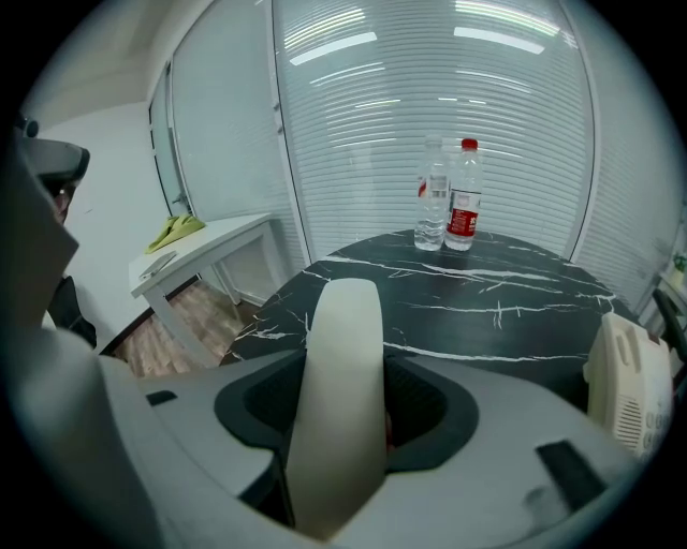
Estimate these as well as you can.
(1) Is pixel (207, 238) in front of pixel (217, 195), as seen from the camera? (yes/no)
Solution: yes
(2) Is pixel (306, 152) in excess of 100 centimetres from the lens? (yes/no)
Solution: no
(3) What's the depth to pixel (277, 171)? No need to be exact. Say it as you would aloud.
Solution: fifty-eight centimetres
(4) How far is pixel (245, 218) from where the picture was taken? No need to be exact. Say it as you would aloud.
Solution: sixty-seven centimetres
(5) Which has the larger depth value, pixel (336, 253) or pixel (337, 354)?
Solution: pixel (336, 253)
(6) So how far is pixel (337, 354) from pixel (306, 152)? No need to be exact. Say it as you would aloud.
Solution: sixty-six centimetres
